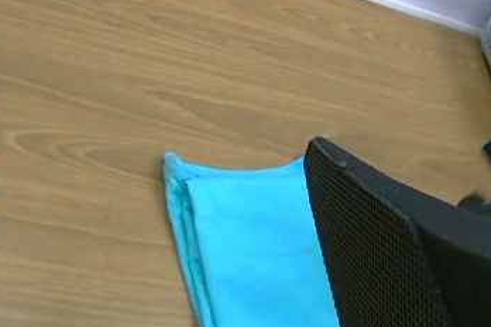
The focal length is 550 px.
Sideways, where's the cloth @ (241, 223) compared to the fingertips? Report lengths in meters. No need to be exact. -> right: 0.06
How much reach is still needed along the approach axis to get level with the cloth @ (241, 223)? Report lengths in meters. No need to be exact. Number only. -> 0.11
